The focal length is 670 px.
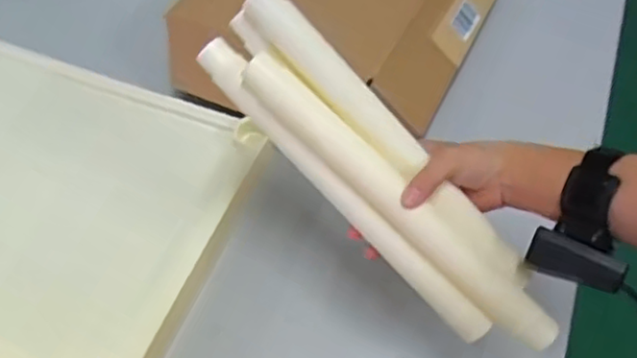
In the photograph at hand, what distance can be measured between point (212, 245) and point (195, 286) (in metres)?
0.04

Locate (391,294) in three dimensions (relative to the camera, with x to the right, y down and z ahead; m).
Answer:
(0.071, 0.112, 0.650)

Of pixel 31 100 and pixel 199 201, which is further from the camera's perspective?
pixel 31 100

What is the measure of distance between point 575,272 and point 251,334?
29.9cm

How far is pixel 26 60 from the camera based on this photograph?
80.1 centimetres

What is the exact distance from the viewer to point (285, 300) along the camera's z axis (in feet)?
2.12

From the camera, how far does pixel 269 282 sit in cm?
65.2

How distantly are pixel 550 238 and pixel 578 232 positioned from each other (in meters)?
0.02

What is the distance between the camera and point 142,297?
0.64 meters

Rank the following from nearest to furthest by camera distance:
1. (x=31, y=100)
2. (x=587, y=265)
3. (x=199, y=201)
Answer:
(x=587, y=265), (x=199, y=201), (x=31, y=100)

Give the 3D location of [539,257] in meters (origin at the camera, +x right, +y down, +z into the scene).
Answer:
(0.168, 0.060, 0.504)

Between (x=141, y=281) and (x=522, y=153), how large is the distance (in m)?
0.38

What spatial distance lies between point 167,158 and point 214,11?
0.565 ft

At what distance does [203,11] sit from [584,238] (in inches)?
18.79

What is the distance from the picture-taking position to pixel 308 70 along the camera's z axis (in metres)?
0.50

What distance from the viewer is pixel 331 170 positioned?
51.7 centimetres

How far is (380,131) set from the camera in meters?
0.51

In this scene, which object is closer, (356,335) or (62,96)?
(356,335)

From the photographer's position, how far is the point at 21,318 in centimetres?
63.0

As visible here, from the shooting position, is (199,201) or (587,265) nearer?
(587,265)

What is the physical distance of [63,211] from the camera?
2.321ft

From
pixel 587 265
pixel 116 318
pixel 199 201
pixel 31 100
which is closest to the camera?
pixel 587 265

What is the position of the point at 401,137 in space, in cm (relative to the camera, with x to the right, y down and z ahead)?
(6.3, -3.2, 51.1)
